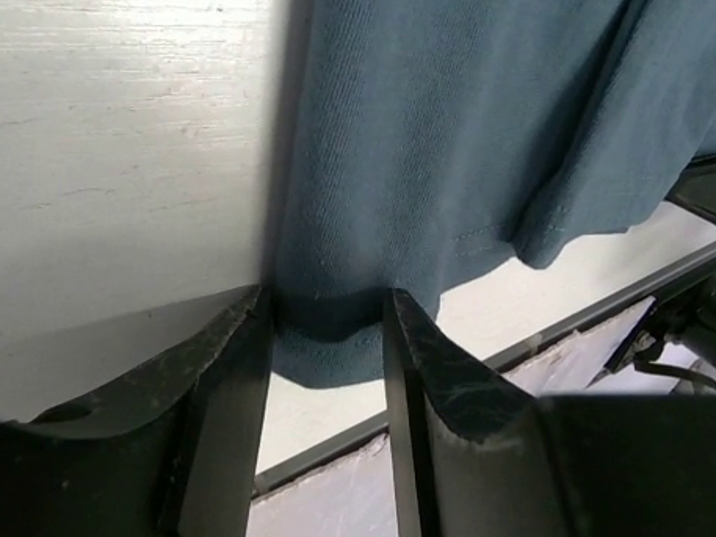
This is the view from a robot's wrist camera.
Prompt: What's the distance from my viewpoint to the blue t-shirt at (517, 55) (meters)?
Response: 0.147

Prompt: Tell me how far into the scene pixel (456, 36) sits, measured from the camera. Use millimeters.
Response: 127

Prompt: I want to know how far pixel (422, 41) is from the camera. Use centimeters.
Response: 12.2

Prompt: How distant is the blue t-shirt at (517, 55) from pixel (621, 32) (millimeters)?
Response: 34

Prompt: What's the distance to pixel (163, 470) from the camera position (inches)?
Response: 2.5

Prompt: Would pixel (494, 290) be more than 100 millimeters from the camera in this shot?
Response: Yes.

